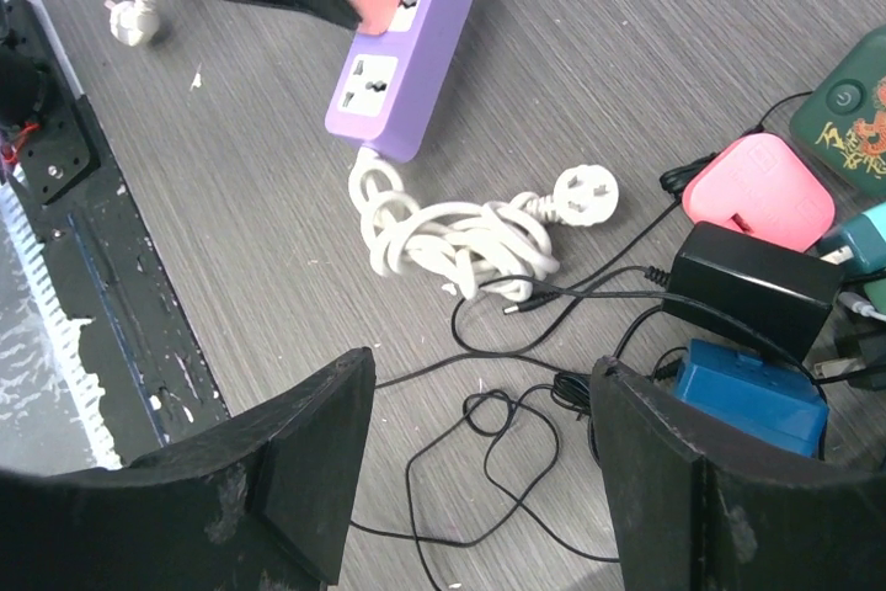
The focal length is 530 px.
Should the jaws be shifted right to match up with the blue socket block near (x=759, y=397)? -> Yes.
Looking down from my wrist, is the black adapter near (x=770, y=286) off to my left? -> No.
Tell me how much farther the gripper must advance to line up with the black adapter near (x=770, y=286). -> Along the tool axis, the black adapter near (x=770, y=286) sits beyond the tool tip by 7.3 cm.
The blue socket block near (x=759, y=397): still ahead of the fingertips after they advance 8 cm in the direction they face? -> No.
